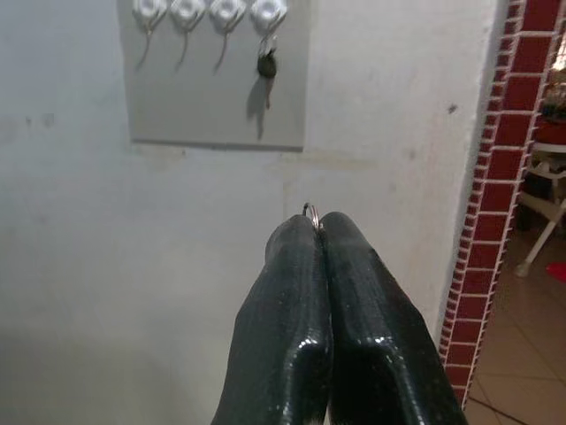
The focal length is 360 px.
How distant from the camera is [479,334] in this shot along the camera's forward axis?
0.629 metres

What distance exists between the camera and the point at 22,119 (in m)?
0.590

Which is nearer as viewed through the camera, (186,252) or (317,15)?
(317,15)

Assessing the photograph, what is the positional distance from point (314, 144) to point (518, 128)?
0.290 m

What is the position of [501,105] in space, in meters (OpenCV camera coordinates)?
(0.305, -0.143, 0.502)

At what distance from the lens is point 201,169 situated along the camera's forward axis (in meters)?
0.582

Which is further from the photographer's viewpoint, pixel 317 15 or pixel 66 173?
pixel 66 173

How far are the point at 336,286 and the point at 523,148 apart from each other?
56.9 cm

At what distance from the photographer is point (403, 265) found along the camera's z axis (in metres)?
0.617

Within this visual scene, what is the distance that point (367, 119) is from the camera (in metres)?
0.538

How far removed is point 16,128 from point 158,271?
0.335m

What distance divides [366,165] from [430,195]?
0.378 feet

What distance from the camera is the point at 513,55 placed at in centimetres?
48.4

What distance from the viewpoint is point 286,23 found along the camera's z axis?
19.45 inches

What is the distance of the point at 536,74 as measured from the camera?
0.479 m

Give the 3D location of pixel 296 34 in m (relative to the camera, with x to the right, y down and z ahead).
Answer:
(0.017, -0.240, 0.499)

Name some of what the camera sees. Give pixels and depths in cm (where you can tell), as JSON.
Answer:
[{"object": "thin key ring", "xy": [309, 209]}, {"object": "grey board", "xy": [217, 97], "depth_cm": 53.5}, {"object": "red brick edging", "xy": [494, 194], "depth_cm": 54.2}, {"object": "dark key", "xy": [263, 65], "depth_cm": 50.4}]
